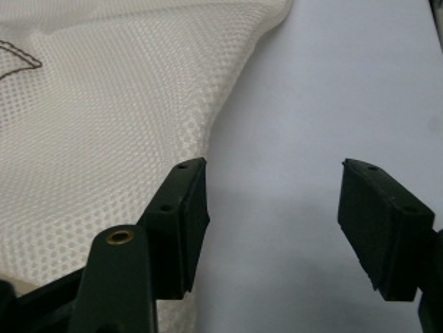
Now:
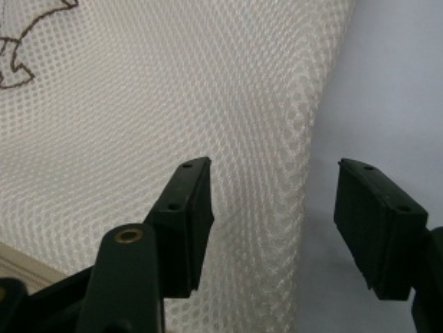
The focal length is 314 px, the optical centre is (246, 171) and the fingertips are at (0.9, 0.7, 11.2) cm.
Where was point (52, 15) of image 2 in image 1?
[17, 73]
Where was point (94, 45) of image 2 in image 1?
[52, 95]
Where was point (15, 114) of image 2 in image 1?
out of view
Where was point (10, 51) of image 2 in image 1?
out of view
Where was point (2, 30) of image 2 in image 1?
out of view
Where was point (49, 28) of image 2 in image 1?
[14, 82]
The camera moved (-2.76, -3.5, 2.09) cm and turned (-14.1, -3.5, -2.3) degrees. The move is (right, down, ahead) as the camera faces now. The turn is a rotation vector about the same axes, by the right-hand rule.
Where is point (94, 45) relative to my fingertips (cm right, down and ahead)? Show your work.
In image 1: (52, 95)
Lens distortion: small
Without the rotation = (52, 95) rotated by (14.1, 3.5, 2.3) degrees = (65, 3)
Parallax in y = 3 - 45 = -42 px
Pixels from centre = 3 - 171 = -168 px
Depth = (focal length * move down - pixels from centre * move ahead) / parallax = (314 * (-3.5) - (-168) * 2.09) / (-42) = (-1099 - (-351.12)) / (-42) = -747.88 / (-42) = 17.8 cm
Right of the camera = (x - centre x) * depth / focal length = (94 - 246) * 17.8 / 314 = -8.6 cm
Down from the camera = (y - centre y) * depth / focal length = (45 - 171) * 17.8 / 314 = -7.1 cm
From the fingertips = (right, down, depth) - fingertips = (-8.6, -7.1, 17.8) - (0.9, 0.7, 11.2) = (-9.5, -7.8, 6.6) cm
Between the fingers? no
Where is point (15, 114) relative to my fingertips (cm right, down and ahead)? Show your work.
In image 1: out of view, so can't triangulate
Depth by eye ~ 17.5 cm
Right of the camera ~ -13.1 cm
Down from the camera ~ -3.2 cm
From the fingertips = (right, down, depth) - fingertips = (-13.1, -3.2, 17.5) - (0.9, 0.7, 11.2) = (-14.0, -3.9, 6.3) cm
Between the fingers? no
